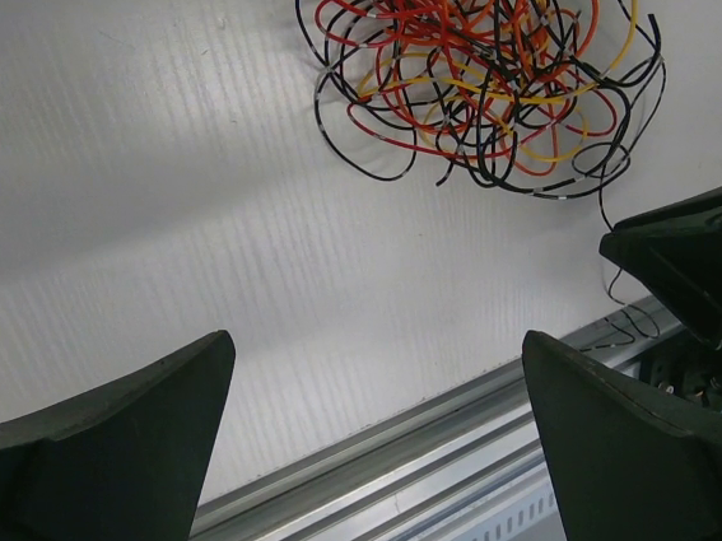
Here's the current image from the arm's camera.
Q: Depth reading at the surface at [349, 241] (cm)?
A: 24.0 centimetres
Q: How far apart, point to point, are the surface at [269, 512] and the surface at [537, 18] (cm)?
A: 29.2 centimetres
Q: Is the surface at [92, 91] nearer to the camera than the surface at [537, 18], or the other way round?
A: the surface at [92, 91]
Q: What's the range from the camera to the surface at [283, 77] (cm)?
A: 20.4 centimetres
